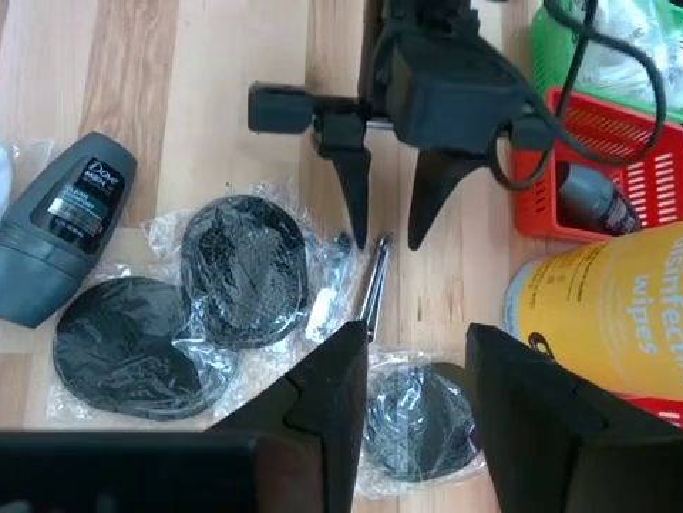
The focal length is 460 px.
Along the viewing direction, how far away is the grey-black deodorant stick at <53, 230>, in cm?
23.5 cm
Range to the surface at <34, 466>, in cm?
3.7 cm
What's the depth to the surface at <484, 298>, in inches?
13.9 in
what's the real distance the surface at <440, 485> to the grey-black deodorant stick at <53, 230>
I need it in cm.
28.3 cm
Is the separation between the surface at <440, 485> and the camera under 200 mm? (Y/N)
N
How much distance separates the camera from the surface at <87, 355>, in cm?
25.8 cm
